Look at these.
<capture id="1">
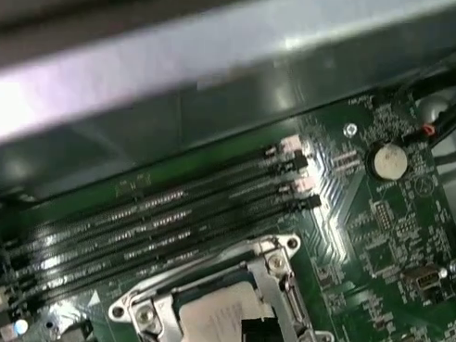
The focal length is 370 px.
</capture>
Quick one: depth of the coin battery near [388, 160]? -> 19.6 cm
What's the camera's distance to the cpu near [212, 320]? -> 17.7 cm
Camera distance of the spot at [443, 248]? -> 20.4 cm
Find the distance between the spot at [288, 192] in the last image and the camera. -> 18.8 cm
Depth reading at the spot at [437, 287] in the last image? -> 19.8 cm
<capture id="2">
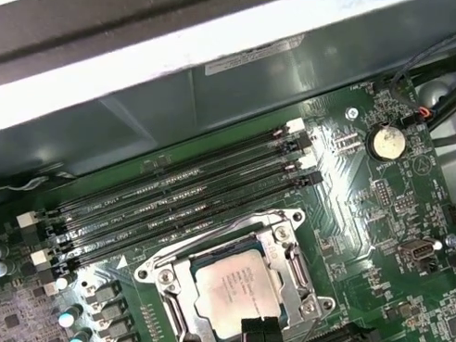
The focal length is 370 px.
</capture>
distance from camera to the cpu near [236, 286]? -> 20.1 cm
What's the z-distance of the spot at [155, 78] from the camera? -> 6.3 cm
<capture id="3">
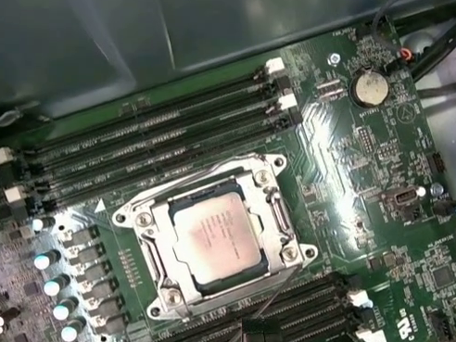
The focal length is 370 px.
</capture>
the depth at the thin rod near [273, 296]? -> 20.7 cm
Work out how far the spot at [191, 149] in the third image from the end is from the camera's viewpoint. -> 18.7 cm
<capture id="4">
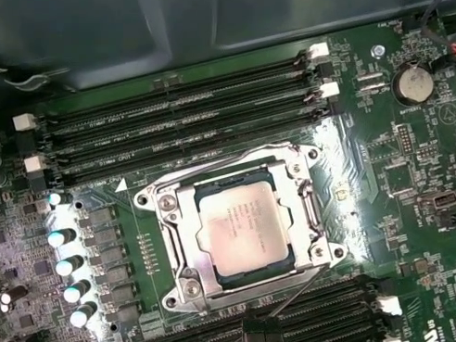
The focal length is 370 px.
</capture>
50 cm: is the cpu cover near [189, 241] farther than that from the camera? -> no
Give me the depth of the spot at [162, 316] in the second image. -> 20.5 cm
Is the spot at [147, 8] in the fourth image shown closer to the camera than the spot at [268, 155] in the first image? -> yes
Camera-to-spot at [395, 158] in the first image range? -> 19.7 cm
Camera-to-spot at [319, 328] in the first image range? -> 19.1 cm
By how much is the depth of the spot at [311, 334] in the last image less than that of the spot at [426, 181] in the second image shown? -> 3.0 cm
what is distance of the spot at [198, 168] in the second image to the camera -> 20.9 cm
